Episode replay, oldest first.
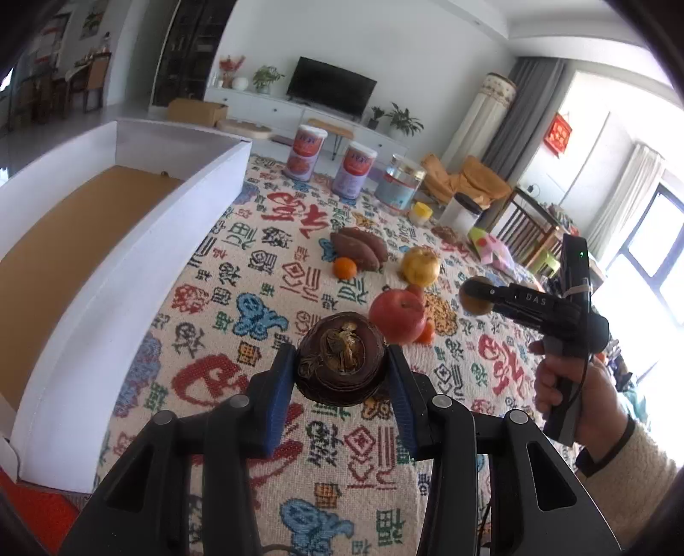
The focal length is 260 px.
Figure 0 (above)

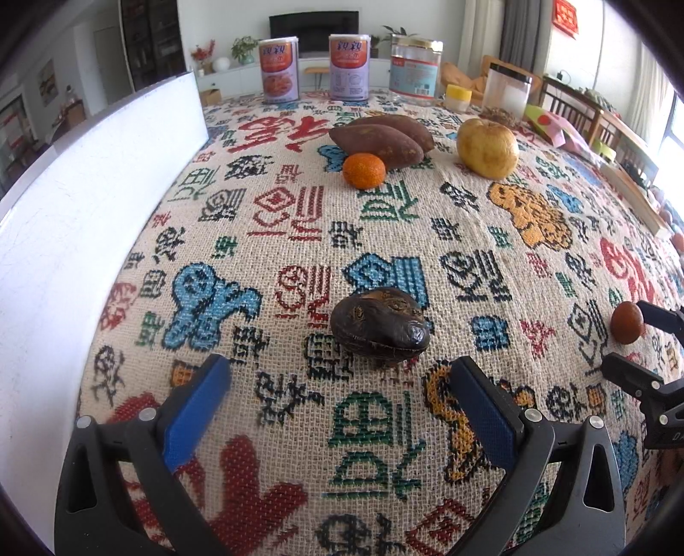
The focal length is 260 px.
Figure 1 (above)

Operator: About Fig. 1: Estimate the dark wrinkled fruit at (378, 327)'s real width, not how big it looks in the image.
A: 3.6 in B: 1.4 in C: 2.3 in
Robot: B
